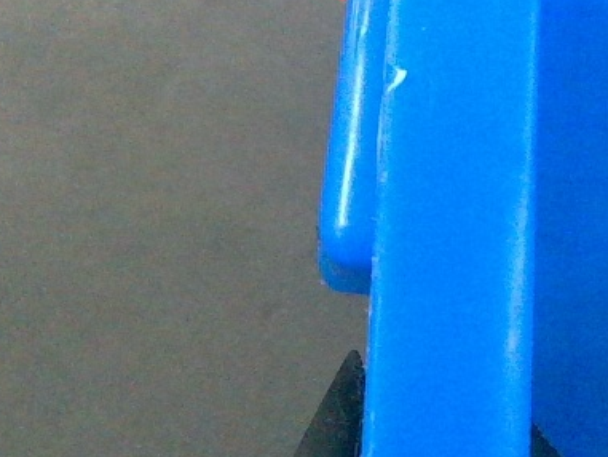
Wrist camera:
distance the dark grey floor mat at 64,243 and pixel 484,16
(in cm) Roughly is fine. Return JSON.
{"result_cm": 42}

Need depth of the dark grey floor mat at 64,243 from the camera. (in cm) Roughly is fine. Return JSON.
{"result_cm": 45}

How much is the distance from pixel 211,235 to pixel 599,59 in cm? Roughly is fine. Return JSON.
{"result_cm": 29}

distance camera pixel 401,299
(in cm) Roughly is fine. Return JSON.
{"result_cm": 6}

